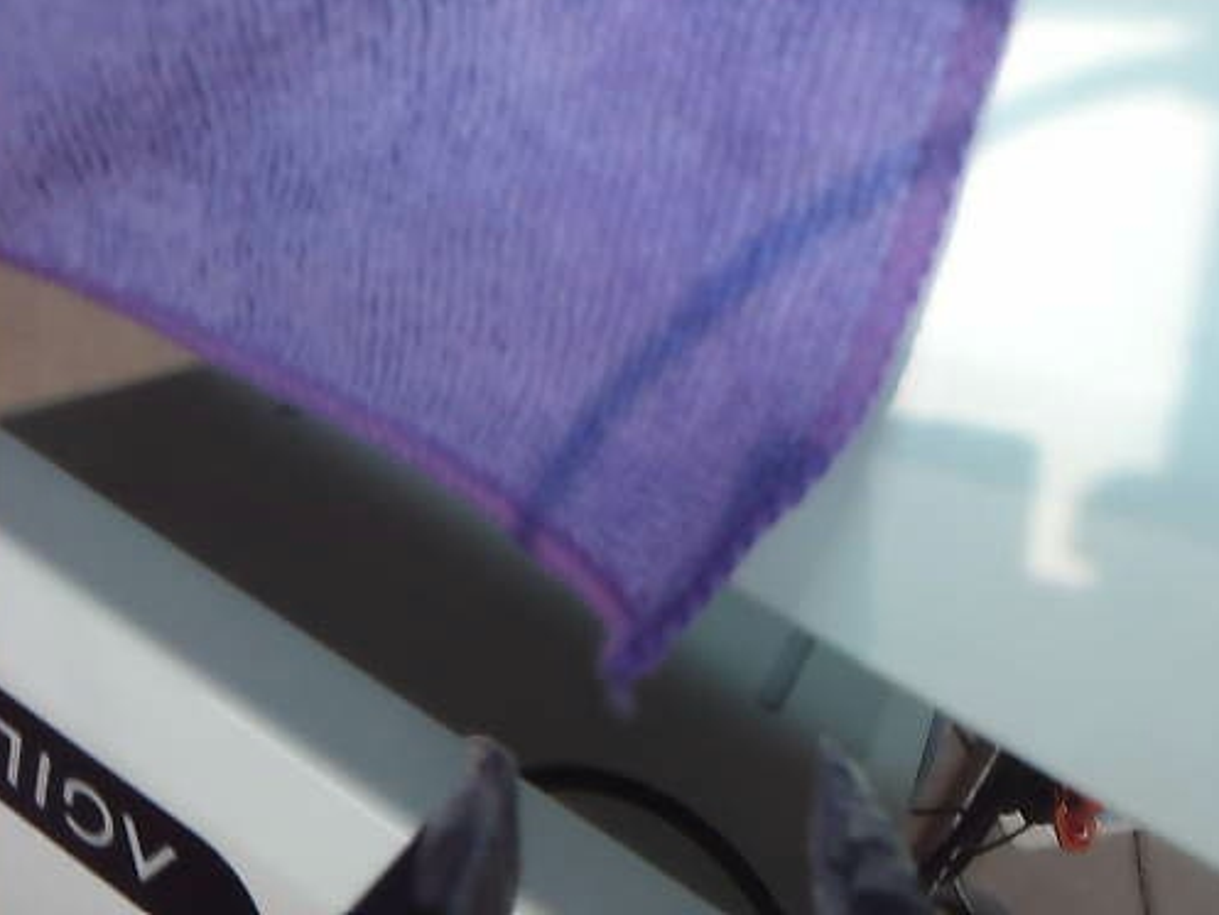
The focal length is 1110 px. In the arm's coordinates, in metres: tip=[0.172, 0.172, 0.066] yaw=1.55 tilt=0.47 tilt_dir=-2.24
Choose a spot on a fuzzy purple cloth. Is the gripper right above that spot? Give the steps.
Fuzzy purple cloth: pixel (511, 94)
Going straight down, the gripper lands at: (828, 558)
Error right in the image ≈ -0.036 m
Error up in the image ≈ 0.052 m
Image right, in the arm's axes = (cos(yaw), sin(yaw)) = (cos(1.55), sin(1.55)) = (0.021, 1.000)
Image up, in the arm's axes = (-sin(yaw), cos(yaw)) = (-1.000, 0.021)
Move = error right × image right + error up × image up = -0.036 × (0.021, 1.000) + 0.052 × (-1.000, 0.021) = (-0.053, -0.035) m
Goal = tip + move = (0.172, 0.172) + (-0.053, -0.035) = (0.119, 0.137) m
Distance to move = √((-0.053)² + (-0.035)²) = 0.064 m
Lined up (within 0.02 m)? 0.064 ≥ 0.02, so no
